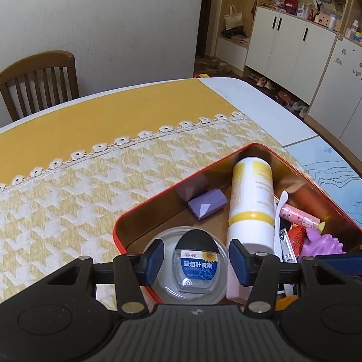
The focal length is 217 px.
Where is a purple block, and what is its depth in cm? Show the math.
Position in the image: (207, 202)
Endpoints: (203, 193), (213, 213)
Span in pixels = √((213 − 203)² + (213 − 193)²) = 22 px
Physical span ≈ 2.3 cm
Distance from the camera = focal length × physical span ÷ span in pixels = 217 × 2.3 ÷ 22 = 22.7 cm
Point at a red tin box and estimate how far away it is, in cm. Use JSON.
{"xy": [169, 193], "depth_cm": 18.1}
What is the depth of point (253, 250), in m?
0.170
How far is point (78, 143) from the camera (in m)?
0.290
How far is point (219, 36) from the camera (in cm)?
234.5
